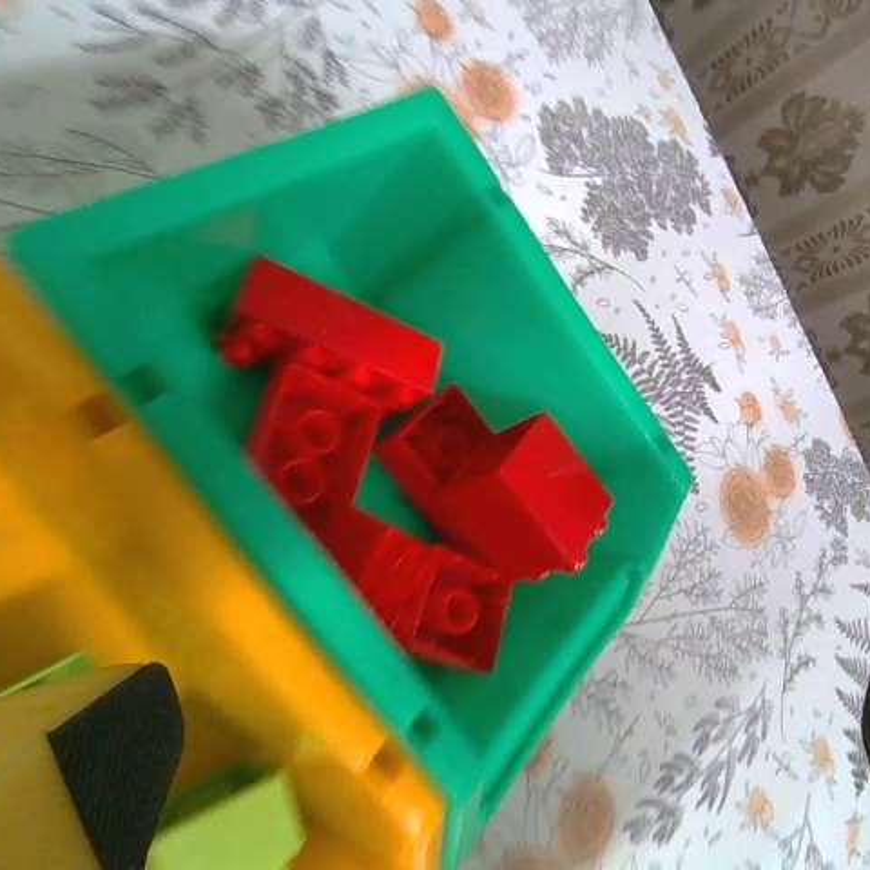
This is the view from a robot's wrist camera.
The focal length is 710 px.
- How much do the fingers need to go left or right to get in line with the small red plastic brick seen at (285, 312)? Round it.
- left 7 cm
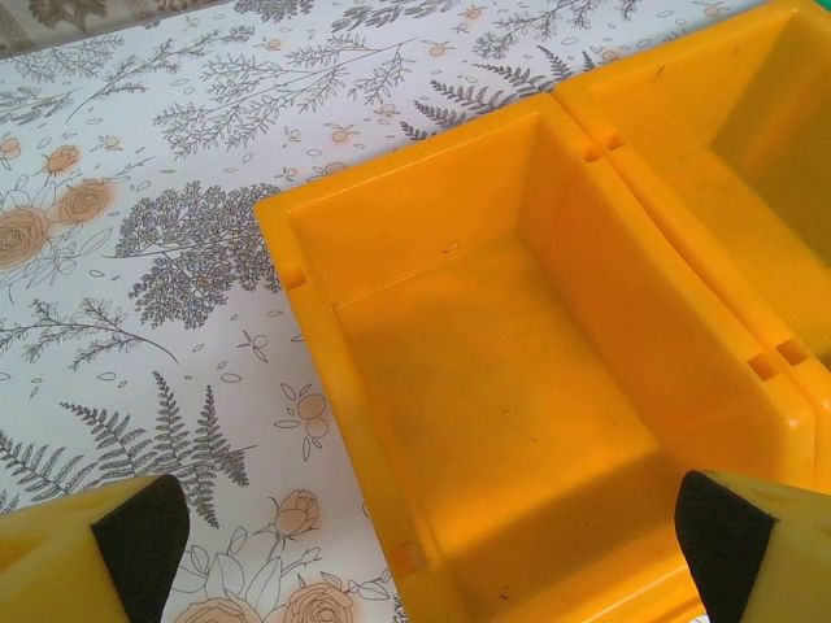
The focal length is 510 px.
- How much do the fingers need to go left or right to get in line with the glossy orange bin seen at (529, 364)? Round it.
- right 5 cm
